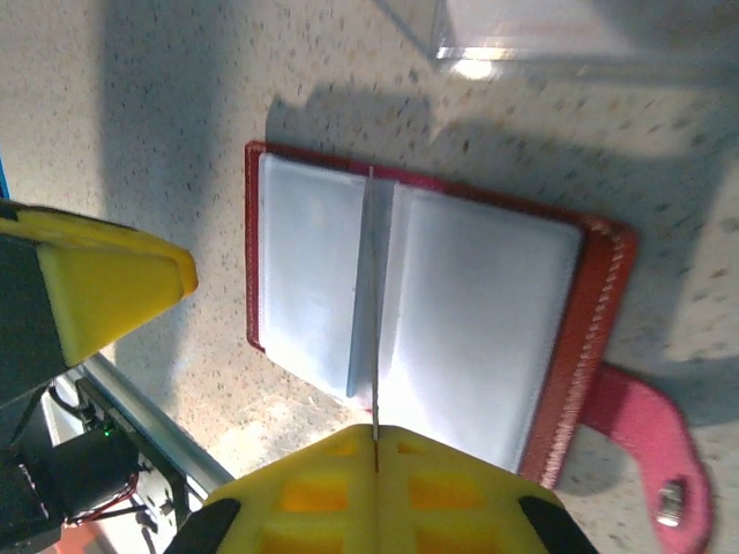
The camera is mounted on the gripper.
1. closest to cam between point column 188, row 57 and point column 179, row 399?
point column 188, row 57
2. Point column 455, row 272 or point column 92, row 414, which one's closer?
point column 455, row 272
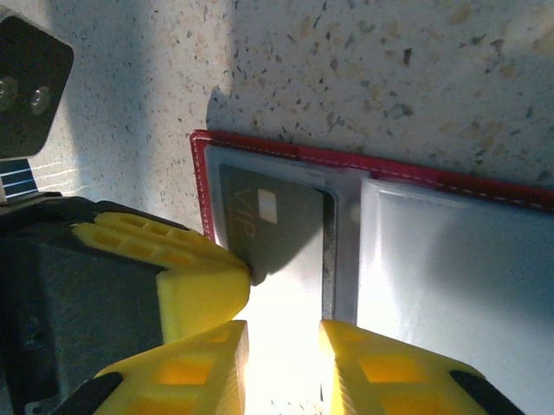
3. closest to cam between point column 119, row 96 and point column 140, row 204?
point column 119, row 96
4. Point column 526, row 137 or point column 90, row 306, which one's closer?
point column 526, row 137
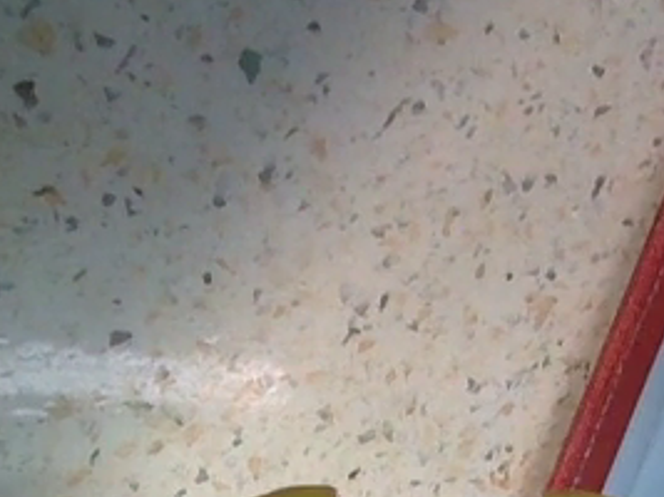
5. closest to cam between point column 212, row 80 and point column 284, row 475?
point column 212, row 80
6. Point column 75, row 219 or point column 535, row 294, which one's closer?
point column 75, row 219
